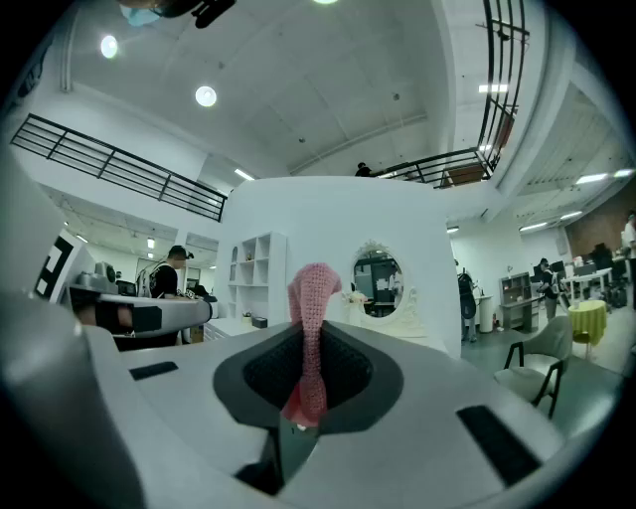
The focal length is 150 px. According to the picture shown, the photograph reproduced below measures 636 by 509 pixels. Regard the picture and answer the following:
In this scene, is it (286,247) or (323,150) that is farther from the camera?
(323,150)

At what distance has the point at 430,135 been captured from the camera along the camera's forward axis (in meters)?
3.288

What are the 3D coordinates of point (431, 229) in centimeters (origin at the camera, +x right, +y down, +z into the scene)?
(92.9, -15.0, 102.3)

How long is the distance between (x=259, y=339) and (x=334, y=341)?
44mm

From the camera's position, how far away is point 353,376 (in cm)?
6.4

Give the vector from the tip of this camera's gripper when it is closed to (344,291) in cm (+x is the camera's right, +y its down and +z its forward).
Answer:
(26.0, 34.0, 118.6)

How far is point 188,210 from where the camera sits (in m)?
2.642

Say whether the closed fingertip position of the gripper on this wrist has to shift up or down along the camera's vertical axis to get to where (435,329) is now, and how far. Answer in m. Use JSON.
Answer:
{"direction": "down", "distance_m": 0.532}

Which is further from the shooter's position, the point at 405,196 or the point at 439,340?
the point at 405,196

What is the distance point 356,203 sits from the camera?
4.728 feet

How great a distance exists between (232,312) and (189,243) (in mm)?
3011

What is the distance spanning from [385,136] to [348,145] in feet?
4.129

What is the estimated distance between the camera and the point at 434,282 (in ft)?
3.027

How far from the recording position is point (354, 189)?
58.82 inches

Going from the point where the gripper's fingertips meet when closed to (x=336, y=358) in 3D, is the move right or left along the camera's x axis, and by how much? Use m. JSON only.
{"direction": "right", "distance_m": 0.019}

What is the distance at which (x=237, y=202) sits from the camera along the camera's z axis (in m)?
3.057

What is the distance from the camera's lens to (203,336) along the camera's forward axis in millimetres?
1651

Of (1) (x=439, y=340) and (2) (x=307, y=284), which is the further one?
(1) (x=439, y=340)

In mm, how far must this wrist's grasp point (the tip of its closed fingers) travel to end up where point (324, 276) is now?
35

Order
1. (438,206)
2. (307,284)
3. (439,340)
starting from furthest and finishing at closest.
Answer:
(438,206) > (439,340) > (307,284)

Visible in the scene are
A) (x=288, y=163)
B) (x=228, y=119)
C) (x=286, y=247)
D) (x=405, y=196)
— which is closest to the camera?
(x=405, y=196)

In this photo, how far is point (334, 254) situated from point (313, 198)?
2.562 feet

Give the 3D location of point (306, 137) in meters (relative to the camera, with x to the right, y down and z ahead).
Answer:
(-0.312, -3.669, 4.333)

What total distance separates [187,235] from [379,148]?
6.098m

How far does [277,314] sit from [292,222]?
1.120 m

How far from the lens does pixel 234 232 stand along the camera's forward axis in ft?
8.926

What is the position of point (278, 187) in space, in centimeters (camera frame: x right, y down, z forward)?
(-59.4, -96.6, 226.3)
